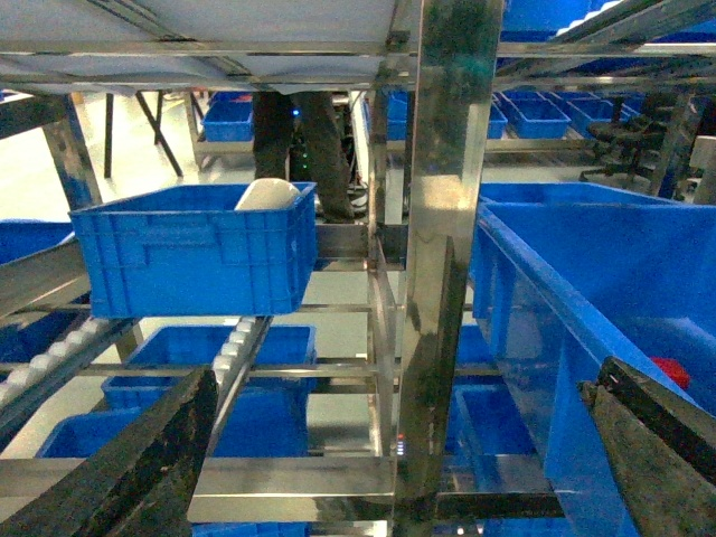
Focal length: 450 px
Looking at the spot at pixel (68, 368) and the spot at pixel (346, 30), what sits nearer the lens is the spot at pixel (346, 30).
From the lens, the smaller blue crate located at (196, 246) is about 64.4 cm away.
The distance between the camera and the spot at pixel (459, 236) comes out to 26.4 cm.
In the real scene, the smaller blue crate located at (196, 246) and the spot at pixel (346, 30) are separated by 37.6 cm, point to point.
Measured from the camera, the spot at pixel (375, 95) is 90.5 cm away.
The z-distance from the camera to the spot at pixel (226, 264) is 65.7 cm.
